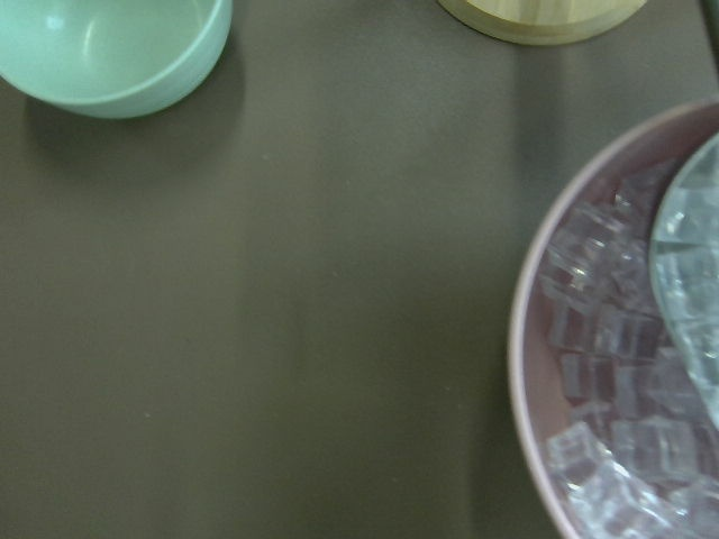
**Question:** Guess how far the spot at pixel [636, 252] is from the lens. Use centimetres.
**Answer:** The camera is 21.2 cm from the spot at pixel [636, 252].

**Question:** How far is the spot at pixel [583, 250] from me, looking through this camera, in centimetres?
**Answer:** It's about 21.1 cm away.

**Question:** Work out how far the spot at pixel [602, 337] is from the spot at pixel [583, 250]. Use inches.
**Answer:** Looks like 2.0 in.

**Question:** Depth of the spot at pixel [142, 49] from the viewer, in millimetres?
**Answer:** 314 mm or so.

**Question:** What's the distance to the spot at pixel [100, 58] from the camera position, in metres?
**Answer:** Somewhere near 0.313 m.

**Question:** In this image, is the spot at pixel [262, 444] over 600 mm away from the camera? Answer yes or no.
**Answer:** No.

